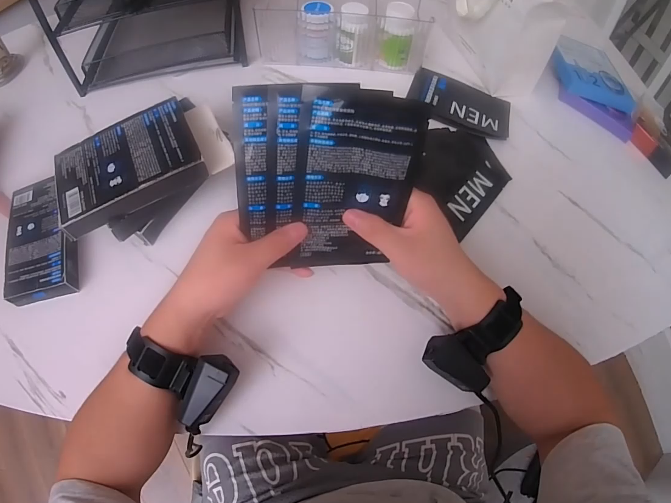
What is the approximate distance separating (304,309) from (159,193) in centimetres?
19.2

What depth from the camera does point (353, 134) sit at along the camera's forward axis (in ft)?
0.903

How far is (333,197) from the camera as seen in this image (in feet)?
1.016

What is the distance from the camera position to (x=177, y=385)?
292 mm

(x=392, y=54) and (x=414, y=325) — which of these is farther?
(x=392, y=54)

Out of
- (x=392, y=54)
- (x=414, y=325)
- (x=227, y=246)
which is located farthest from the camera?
(x=392, y=54)

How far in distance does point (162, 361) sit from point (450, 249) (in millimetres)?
262

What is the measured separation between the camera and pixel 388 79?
52.6 centimetres

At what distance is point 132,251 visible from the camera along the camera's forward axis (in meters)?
0.395

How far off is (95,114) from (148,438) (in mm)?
487

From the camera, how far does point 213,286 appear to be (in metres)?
0.292

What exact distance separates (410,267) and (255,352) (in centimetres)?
17.6

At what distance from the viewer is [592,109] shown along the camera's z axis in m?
0.530

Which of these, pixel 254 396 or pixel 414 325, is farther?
pixel 414 325

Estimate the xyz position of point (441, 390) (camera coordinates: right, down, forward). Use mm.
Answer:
(112, 145, 360)

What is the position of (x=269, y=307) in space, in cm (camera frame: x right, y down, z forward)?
(-6.7, 5.9, 38.5)

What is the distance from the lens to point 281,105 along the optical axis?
26.3 cm

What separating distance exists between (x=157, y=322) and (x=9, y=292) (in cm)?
26.0

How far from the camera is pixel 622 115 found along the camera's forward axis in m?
0.528

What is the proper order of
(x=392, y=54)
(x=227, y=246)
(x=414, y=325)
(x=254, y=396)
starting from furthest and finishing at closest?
(x=392, y=54) → (x=414, y=325) → (x=254, y=396) → (x=227, y=246)

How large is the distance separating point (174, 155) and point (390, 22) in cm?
35.5

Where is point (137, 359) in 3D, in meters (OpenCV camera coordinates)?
(-0.166, 0.098, 0.281)
